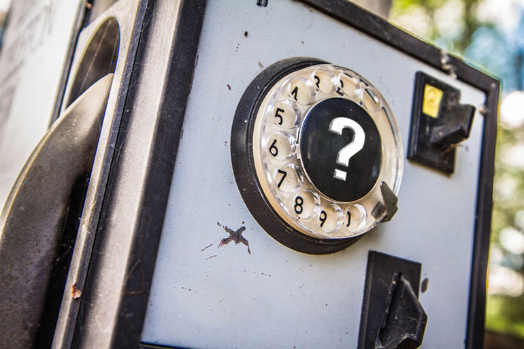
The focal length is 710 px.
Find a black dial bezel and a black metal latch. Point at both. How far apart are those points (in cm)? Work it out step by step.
Black dial bezel: pixel (248, 163), depth: about 29.6 cm
Black metal latch: pixel (437, 123), depth: about 36.3 cm
Gap in the image plane: about 9.8 cm
Depth gap = 36.3 - 29.6 = 6.7 cm
Total distance = sqrt(gap in the image plane^2 + depth gap^2) = sqrt(9.8^2 + 6.7^2) = 11.9 cm
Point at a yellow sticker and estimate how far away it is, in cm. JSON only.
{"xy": [431, 101], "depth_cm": 36.4}
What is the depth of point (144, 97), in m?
0.289
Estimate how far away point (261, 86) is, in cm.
30.5
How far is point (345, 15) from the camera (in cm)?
33.8
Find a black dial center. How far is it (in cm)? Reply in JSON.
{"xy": [341, 150], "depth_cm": 30.8}
